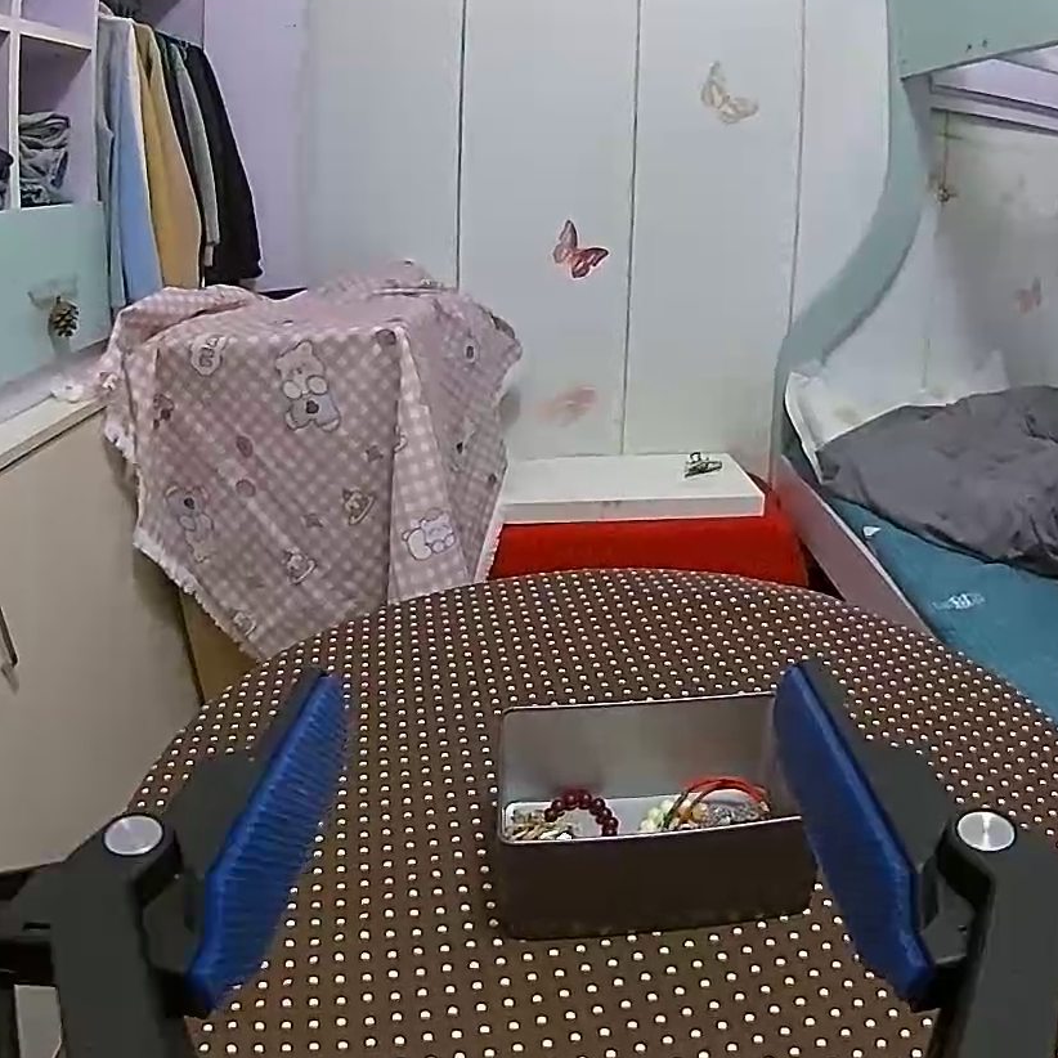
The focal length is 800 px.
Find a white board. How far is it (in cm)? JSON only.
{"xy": [551, 19], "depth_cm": 155.3}
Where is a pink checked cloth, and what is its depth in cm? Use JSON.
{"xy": [314, 449], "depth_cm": 110.9}
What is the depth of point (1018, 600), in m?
1.097
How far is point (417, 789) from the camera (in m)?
0.402
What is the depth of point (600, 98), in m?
1.619
